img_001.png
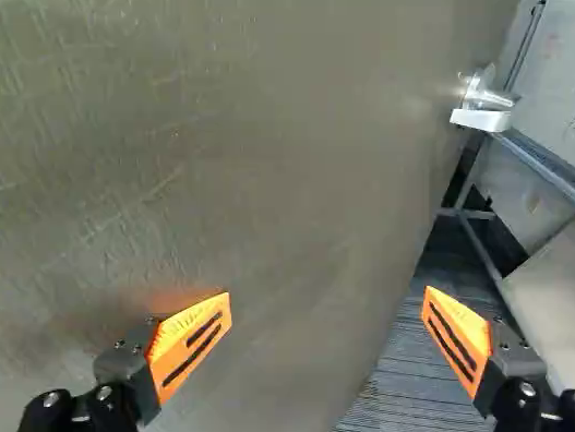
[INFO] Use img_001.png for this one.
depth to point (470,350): 0.111 m
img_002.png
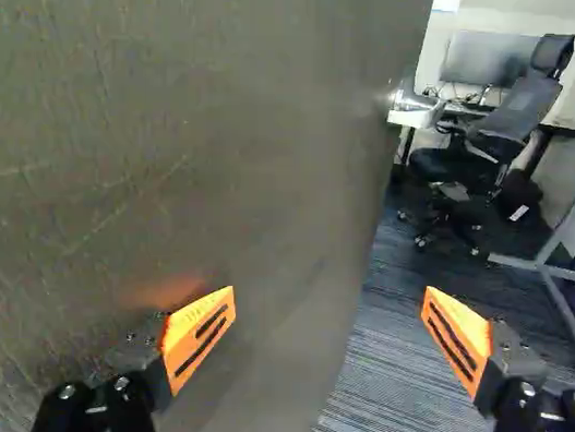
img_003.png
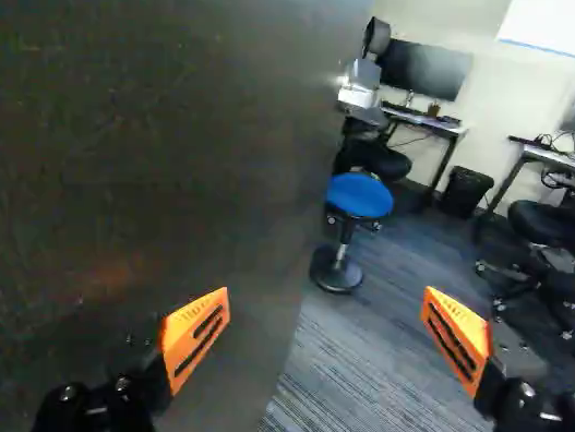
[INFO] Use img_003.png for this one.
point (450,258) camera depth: 1.746 m
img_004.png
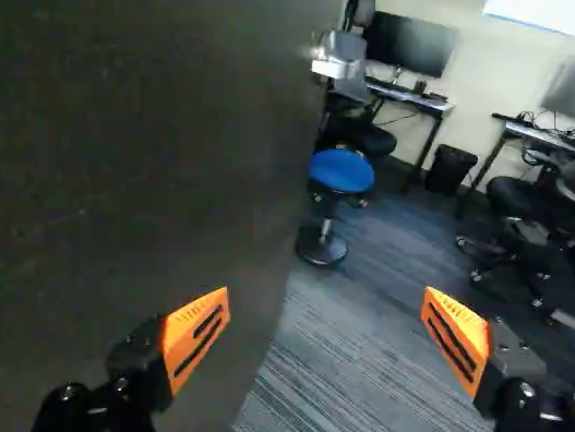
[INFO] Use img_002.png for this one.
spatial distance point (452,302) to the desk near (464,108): 2.460 m
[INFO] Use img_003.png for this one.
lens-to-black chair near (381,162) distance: 1.716 m
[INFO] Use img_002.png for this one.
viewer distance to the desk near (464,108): 1.998 m
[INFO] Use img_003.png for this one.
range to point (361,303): 1.303 m
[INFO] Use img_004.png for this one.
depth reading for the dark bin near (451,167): 2.292 m
